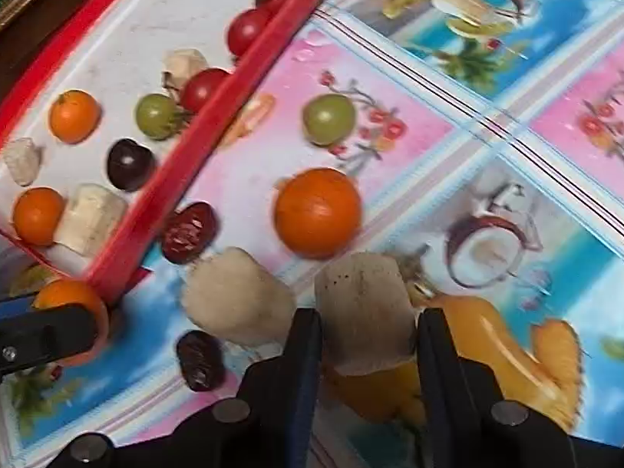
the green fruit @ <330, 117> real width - 0.025 m
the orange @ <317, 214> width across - 0.034 m
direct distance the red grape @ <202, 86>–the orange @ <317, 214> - 0.110 m
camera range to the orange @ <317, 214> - 0.173 m
